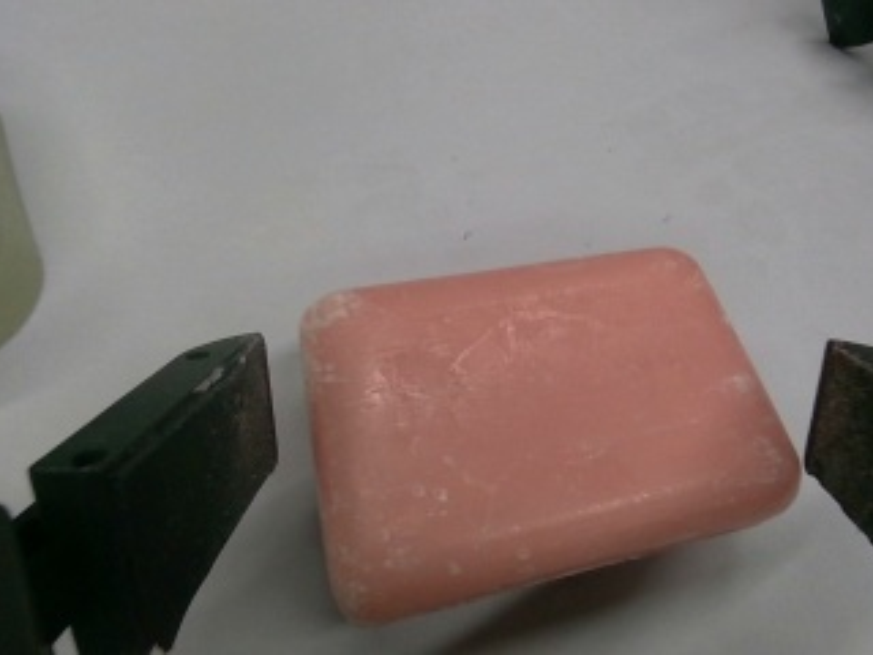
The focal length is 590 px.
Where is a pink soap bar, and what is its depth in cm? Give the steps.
Pixel: (549, 438)
Edges: (318, 467), (747, 360)
Span in the image = sqrt((747 - 318)^2 + (467 - 360)^2) = 442 px
True span ≈ 7.2 cm
Distance = focal length * true span / span in the image = 590 * 7.2 / 442 = 9.6 cm
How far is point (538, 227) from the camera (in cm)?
14.9
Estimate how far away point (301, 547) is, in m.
0.105
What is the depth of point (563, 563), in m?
0.083
